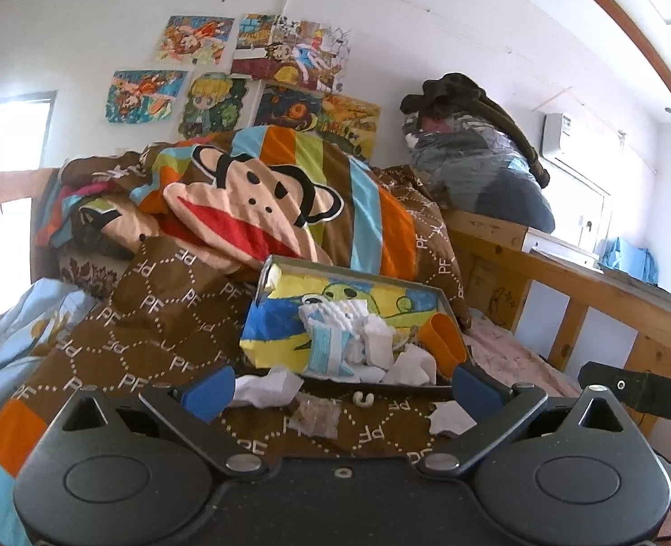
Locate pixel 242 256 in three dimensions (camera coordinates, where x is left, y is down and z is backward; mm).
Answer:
(169, -31, -597)

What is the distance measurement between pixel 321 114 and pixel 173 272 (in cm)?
112.2

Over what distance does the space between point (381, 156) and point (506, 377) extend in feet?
3.88

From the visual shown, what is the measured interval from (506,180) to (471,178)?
131 mm

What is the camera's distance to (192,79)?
1209 millimetres

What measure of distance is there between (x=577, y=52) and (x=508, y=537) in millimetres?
2734

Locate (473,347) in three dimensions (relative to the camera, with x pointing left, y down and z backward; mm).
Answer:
(-287, 154, -647)

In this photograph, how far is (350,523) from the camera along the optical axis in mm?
43

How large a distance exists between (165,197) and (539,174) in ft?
4.61

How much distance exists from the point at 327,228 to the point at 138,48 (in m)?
1.40

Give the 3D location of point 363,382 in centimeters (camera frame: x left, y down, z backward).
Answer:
(-3.8, 15.2, -45.2)

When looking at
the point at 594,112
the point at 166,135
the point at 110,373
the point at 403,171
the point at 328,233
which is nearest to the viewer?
the point at 110,373

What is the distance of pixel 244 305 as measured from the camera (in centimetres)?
57.7

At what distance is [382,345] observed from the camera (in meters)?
0.51

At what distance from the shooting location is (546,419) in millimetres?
74

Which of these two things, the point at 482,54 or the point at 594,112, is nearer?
the point at 482,54

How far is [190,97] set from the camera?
1.23 m

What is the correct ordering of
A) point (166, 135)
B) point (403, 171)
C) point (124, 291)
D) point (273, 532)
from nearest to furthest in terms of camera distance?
point (273, 532) < point (124, 291) < point (403, 171) < point (166, 135)

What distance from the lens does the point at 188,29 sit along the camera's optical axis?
1134 mm

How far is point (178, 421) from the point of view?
2.74 inches

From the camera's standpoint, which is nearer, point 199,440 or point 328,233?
point 199,440

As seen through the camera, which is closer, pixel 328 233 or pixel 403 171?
pixel 328 233

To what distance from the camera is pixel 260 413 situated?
1.189 ft
